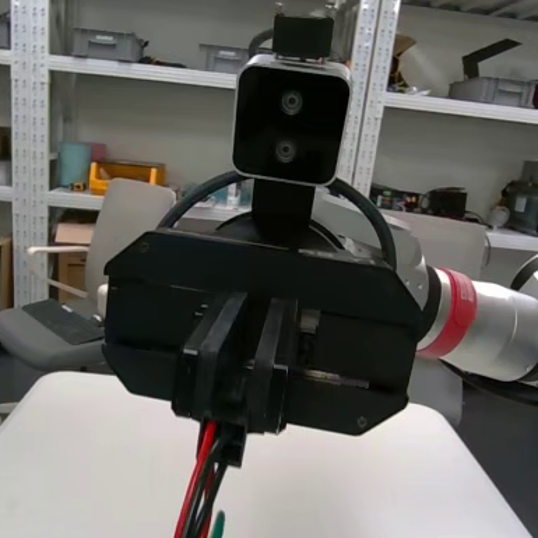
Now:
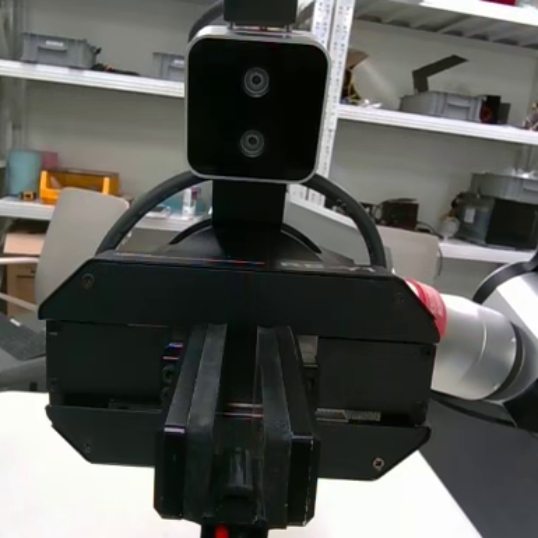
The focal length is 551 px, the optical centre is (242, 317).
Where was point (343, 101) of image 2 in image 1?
[389, 89]
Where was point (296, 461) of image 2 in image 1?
moved
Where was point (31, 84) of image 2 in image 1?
[81, 78]
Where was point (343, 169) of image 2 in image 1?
[388, 158]
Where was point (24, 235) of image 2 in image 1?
[74, 225]
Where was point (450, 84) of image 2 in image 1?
[502, 69]
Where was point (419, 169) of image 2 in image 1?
[468, 157]
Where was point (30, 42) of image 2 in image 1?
[80, 37]
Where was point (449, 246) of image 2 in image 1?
[498, 236]
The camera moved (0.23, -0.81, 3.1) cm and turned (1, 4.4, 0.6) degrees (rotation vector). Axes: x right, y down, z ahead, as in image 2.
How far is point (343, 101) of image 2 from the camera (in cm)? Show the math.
In image 1: (389, 89)
Lens distortion: small
Without the rotation = (389, 89) rotated by (-1, -4.4, -0.6) degrees = (341, 103)
Disparity in x = 341 − 343 = -2 px, too small to triangulate
Depth ≈ 265.7 cm
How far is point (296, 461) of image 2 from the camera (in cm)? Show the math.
In image 1: it moved, so can't triangulate
Depth ≈ 10.6 cm
